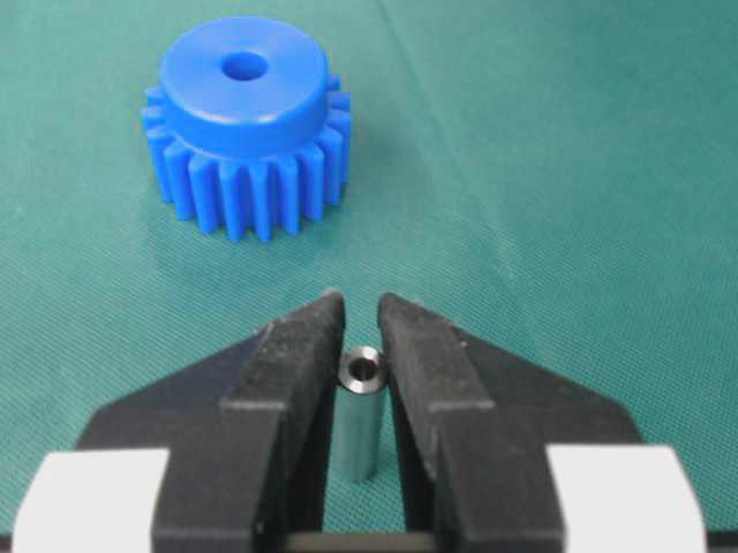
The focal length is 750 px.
Is the spot at pixel x=501, y=472 located more distant from the camera compared to the spot at pixel x=541, y=343?
no
i need the depth for the spot at pixel x=492, y=135
[cm] Digits only.
27.7
Work out which of the spot at pixel x=715, y=186 and the spot at pixel x=230, y=166 is closer to the camera.
spot at pixel x=230, y=166
Tell me how far it is between the spot at pixel x=682, y=209 and the spot at pixel x=715, y=186. [cm] Digits only.
2.0
Would you say the spot at pixel x=186, y=255 lies more than 10 cm from where the camera is?
yes
What's the z-distance of the spot at pixel x=682, y=209 from the camera, in cm? Digits only.
26.0
how far between the spot at pixel x=492, y=135 and the spot at pixel x=541, y=343
[cm] Digits only.
9.1
